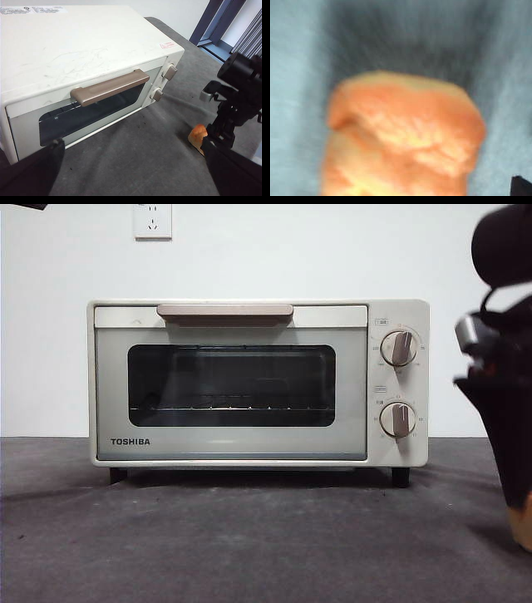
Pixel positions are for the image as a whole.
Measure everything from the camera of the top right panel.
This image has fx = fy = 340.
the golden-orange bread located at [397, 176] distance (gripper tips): 0.6 centimetres
